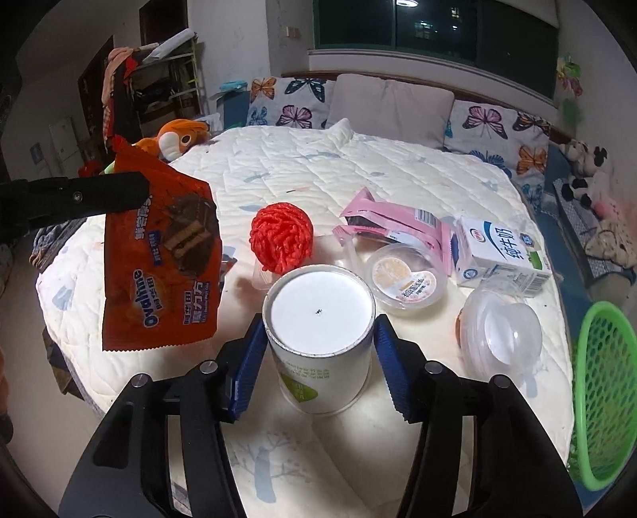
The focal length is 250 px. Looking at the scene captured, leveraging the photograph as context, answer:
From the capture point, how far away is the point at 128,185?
8.7cm

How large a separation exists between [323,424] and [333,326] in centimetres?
8.8

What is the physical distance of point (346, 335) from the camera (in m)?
0.103

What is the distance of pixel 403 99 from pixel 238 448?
1.233 meters

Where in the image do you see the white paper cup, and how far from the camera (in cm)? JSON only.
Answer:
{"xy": [318, 318], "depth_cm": 11.0}

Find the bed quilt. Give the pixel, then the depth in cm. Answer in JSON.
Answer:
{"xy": [398, 167], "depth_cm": 40.5}

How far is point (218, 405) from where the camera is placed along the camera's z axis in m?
0.063

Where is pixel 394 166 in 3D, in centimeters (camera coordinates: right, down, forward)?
(13.3, -16.3, 40.8)

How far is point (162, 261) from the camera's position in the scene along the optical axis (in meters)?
0.115

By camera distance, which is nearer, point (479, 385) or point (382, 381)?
point (479, 385)

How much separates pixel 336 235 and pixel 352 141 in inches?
14.36

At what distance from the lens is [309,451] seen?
0.124m

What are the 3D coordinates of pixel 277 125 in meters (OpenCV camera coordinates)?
(-0.229, -0.704, 1.161)

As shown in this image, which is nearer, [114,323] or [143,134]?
[114,323]

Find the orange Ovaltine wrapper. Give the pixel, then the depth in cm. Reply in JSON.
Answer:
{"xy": [159, 255], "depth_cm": 11.2}

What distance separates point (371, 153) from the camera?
1.467 ft

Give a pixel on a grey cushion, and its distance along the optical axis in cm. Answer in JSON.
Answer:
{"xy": [390, 104], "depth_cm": 93.4}

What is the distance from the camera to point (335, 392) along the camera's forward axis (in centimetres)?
12.0

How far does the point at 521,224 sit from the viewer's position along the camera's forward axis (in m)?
0.286

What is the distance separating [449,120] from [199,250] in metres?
1.162

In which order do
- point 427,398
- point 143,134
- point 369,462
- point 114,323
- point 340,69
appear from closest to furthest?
point 427,398 → point 114,323 → point 369,462 → point 143,134 → point 340,69
